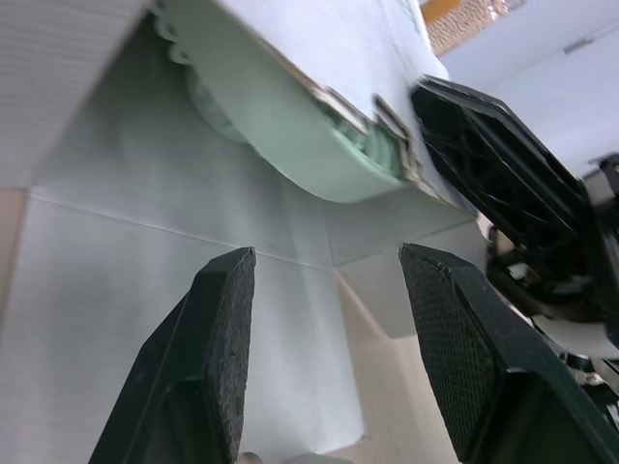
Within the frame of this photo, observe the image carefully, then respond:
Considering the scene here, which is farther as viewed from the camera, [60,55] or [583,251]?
[583,251]

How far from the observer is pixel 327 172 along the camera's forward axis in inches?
4.30

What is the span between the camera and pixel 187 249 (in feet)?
0.464

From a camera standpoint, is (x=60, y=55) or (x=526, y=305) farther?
(x=526, y=305)

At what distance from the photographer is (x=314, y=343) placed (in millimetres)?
185

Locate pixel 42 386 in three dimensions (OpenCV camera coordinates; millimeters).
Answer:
(-68, 39, 96)

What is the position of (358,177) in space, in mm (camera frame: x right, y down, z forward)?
(14, -16, 111)

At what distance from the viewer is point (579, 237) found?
131mm

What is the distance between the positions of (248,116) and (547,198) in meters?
0.105

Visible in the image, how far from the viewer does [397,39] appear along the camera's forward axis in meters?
0.148

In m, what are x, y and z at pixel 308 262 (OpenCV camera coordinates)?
(-0.002, 0.016, 0.200)

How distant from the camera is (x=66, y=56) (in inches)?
2.77

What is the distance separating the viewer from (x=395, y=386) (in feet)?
0.755

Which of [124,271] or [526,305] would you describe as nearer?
[124,271]

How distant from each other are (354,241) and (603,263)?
0.363 feet

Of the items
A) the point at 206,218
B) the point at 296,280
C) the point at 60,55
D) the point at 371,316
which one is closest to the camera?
the point at 60,55

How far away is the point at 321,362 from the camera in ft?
0.604

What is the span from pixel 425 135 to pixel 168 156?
9.7 cm

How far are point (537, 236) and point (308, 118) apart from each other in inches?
3.88

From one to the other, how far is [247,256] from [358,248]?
10.8cm

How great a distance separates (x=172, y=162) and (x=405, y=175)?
0.290ft

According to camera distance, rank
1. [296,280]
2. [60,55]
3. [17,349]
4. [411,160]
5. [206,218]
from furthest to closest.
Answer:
[296,280], [206,218], [411,160], [17,349], [60,55]

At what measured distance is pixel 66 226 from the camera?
0.112 m
